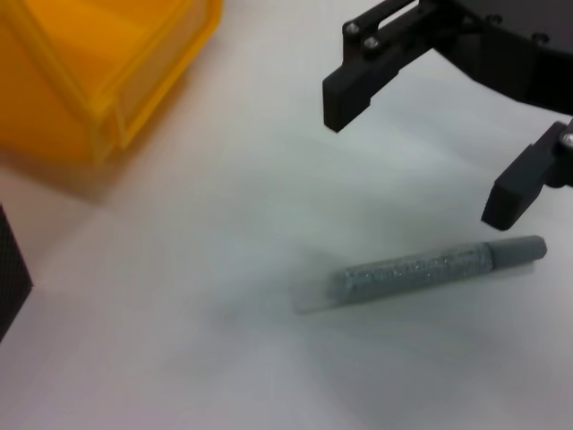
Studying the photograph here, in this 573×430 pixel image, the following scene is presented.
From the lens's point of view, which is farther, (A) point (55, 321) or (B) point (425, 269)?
(B) point (425, 269)

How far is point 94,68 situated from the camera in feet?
0.949

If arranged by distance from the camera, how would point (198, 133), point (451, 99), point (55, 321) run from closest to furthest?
point (55, 321)
point (198, 133)
point (451, 99)

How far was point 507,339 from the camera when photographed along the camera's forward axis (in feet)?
0.800

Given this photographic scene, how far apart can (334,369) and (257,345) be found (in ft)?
0.107

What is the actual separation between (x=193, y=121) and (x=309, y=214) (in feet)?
0.261

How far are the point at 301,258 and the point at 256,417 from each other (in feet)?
0.240

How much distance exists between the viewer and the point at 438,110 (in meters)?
0.323

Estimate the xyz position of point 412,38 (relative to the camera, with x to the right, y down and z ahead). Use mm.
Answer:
(41, -56, 173)

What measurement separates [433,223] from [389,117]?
72 mm

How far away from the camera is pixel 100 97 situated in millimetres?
204

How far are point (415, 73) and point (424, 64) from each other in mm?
12

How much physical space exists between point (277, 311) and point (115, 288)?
0.223 feet

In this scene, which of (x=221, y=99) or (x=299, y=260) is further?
(x=221, y=99)

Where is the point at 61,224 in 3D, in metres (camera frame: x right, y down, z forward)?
(-0.095, 0.003, 0.238)

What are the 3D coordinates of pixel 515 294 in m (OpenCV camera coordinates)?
(0.110, 0.036, 0.259)

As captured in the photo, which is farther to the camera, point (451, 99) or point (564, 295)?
point (451, 99)

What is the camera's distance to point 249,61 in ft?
1.046

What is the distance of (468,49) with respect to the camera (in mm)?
172

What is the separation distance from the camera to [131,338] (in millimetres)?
215

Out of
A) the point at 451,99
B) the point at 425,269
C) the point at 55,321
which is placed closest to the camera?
the point at 55,321

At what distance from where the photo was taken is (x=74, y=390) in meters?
0.201

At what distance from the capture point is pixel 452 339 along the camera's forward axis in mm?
239
